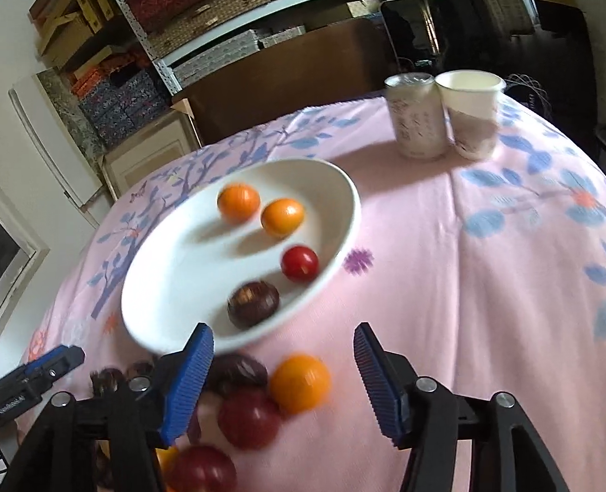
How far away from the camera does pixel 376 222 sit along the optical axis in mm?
253

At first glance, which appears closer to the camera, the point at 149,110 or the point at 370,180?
the point at 370,180

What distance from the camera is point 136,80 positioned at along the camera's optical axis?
105.9 cm

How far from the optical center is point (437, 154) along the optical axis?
0.932 feet

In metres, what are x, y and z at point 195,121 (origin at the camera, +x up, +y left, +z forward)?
(0.537, 0.452, 1.087)

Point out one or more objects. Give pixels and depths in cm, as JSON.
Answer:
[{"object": "red tomato", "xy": [299, 263], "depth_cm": 20.7}, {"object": "dark brown fruit", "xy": [253, 304], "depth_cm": 19.6}, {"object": "white plate", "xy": [171, 306], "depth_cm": 25.8}, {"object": "can", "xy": [418, 118], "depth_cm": 26.0}, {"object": "white paper cup", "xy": [472, 111], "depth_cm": 21.9}]

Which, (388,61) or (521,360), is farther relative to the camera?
(388,61)

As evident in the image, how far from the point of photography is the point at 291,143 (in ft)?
1.424

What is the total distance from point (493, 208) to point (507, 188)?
0.032 meters

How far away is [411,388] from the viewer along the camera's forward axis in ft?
0.241

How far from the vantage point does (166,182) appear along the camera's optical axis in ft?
1.776

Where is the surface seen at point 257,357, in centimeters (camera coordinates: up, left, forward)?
(-8.2, 3.3, 19.9)

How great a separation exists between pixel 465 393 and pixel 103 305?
417 mm

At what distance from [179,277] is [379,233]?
0.211m

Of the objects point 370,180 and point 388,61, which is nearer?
point 370,180

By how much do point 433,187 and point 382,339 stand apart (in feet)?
0.527

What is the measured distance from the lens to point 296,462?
134mm

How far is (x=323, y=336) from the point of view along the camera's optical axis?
193mm
